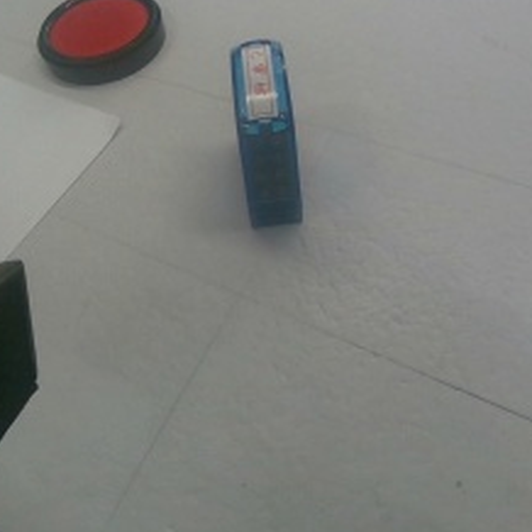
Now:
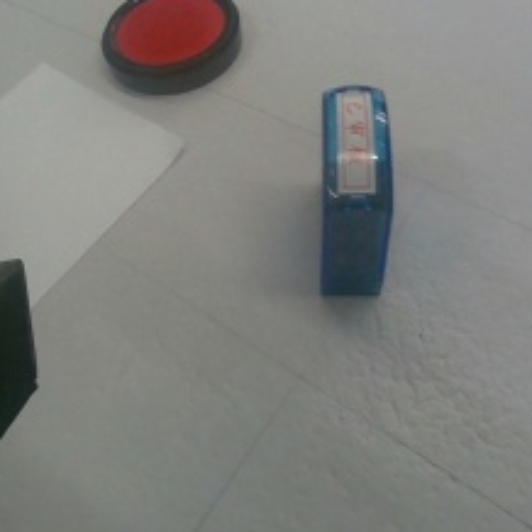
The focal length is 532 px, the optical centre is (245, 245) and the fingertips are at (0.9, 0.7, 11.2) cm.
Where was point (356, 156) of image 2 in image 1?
[261, 92]
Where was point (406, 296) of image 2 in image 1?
[324, 220]
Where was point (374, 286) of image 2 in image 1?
[296, 214]
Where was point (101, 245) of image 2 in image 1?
[53, 213]
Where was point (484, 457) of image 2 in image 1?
[399, 334]
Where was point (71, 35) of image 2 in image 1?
[9, 43]
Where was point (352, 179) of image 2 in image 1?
[259, 109]
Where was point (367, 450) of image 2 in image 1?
[301, 343]
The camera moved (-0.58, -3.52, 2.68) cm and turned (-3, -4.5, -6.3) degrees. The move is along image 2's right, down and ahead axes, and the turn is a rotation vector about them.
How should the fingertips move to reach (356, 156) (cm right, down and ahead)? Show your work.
In image 1: (261, 92)
Lens distortion: small
With the camera's turn undone = (261, 92) rotated by (3, 4.5, 6.3) degrees = (322, 65)
Parallax in y = 65 - 156 = -91 px
Pixels from centre = 65 - 245 = -180 px
Depth = (focal length · move down - pixels from centre · move ahead) / parallax = (532 · (-3.52) - (-180) · 2.68) / (-91) = (-1872.64 - (-482.4)) / (-91) = -1390.24 / (-91) = 15.3 cm
Right of the camera = (x - centre x) · depth / focal length = (356 - 245) · 15.3 / 532 = 3.2 cm
Down from the camera = (y - centre y) · depth / focal length = (156 - 245) · 15.3 / 532 = -2.6 cm
From the fingertips = (right, down, depth) - fingertips = (3.2, -2.6, 15.3) - (0.9, 0.7, 11.2) = (2.3, -3.3, 4.1) cm
Would closing now pinch that exact spot? no
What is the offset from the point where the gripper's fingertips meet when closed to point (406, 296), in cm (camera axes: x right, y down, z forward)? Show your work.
In image 1: (324, 220)
Lens distortion: small
With the camera's turn undone = (324, 220) rotated by (3, 4.5, 6.3) degrees = (371, 203)
Parallax in y = 203 - 296 = -93 px
Pixels from centre = 203 - 245 = -42 px
Depth = (focal length · move down - pixels from centre · move ahead) / parallax = (532 · (-3.52) - (-42) · 2.68) / (-93) = (-1872.64 - (-112.56)) / (-93) = -1760.08 / (-93) = 18.9 cm
Right of the camera = (x - centre x) · depth / focal length = (406 - 245) · 18.9 / 532 = 5.7 cm
Down from the camera = (y - centre y) · depth / focal length = (296 - 245) · 18.9 / 532 = 1.8 cm
From the fingertips = (right, down, depth) - fingertips = (5.7, 1.8, 18.9) - (0.9, 0.7, 11.2) = (4.8, 1.1, 7.7) cm
Would closing now pinch that exact spot? no
